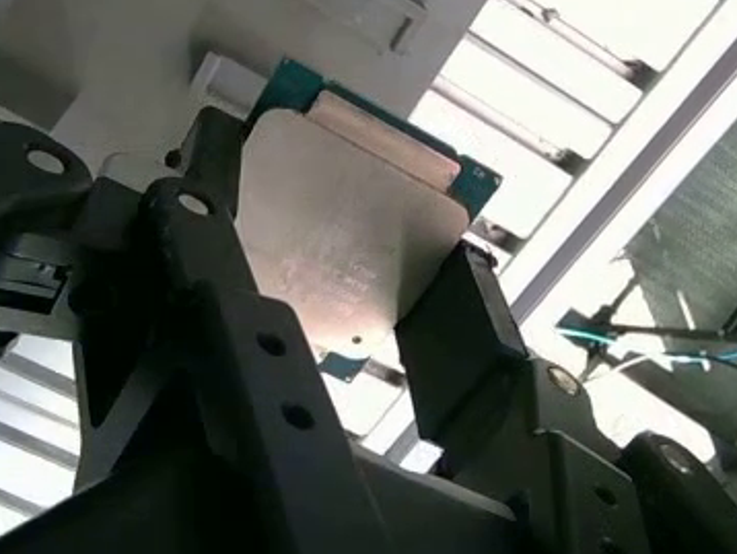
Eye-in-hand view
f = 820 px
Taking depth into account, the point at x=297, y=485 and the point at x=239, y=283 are 3 cm apart.
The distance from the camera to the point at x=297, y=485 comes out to 7 cm.
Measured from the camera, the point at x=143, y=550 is 7 cm away.
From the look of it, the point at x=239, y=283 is 10 cm from the camera.
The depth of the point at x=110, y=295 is 11 cm.
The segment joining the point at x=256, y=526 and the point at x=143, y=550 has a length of 1 cm.
